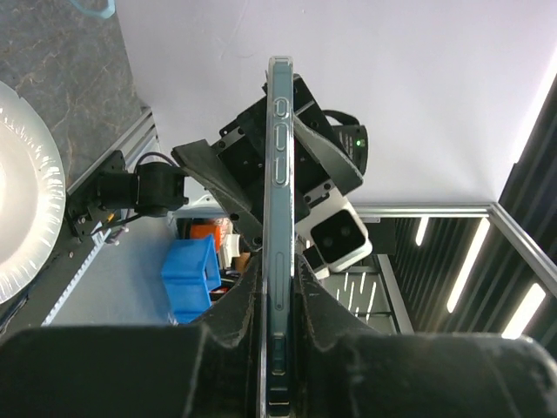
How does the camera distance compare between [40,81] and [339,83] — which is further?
[339,83]

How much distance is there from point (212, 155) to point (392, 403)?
0.810 feet

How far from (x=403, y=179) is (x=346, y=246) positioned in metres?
0.67

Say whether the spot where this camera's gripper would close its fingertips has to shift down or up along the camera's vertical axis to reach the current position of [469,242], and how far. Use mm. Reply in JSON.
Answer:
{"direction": "down", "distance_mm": 256}

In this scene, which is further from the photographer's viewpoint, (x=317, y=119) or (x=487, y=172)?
(x=487, y=172)

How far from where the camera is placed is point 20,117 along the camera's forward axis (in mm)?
332

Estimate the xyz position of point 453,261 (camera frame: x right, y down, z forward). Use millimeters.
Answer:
(1569, 472, 3119)

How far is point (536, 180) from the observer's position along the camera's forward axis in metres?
2.20

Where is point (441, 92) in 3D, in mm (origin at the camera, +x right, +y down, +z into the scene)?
(356, -265, 762)

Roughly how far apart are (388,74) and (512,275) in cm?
239.2

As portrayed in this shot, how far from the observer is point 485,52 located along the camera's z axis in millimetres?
708

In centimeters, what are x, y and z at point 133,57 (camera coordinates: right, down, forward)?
(-33.1, -33.9, 74.6)

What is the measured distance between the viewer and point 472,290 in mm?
2915

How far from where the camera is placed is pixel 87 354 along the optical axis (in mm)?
32

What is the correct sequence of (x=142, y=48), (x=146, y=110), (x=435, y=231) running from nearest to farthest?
(x=142, y=48) → (x=146, y=110) → (x=435, y=231)

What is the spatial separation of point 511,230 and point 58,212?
921 mm

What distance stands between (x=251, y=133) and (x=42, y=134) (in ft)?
0.81

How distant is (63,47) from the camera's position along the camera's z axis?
496 mm

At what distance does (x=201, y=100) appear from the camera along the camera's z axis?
80.0 cm

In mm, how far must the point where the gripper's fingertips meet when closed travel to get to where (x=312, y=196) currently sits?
151

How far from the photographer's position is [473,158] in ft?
2.81

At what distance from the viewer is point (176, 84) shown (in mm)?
778

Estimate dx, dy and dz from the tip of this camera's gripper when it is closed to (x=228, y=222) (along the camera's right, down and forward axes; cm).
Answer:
(-18.5, 2.2, 100.9)

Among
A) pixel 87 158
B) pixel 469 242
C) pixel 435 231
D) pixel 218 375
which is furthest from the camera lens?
pixel 435 231

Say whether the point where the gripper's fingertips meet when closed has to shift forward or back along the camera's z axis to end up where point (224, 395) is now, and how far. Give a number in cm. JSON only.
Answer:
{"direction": "back", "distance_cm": 11.1}

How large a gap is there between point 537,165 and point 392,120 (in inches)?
77.42

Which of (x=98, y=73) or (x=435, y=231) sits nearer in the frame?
(x=98, y=73)
